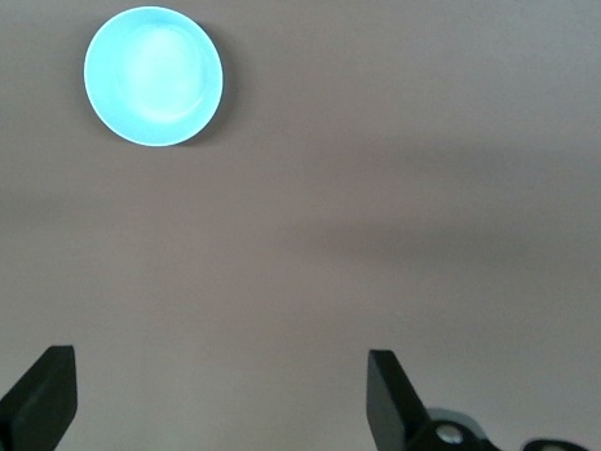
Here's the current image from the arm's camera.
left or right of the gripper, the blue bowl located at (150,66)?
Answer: I'd say left.
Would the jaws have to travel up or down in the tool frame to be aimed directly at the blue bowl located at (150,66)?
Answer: You'd move up.
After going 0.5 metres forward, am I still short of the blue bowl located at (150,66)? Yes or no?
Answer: No.
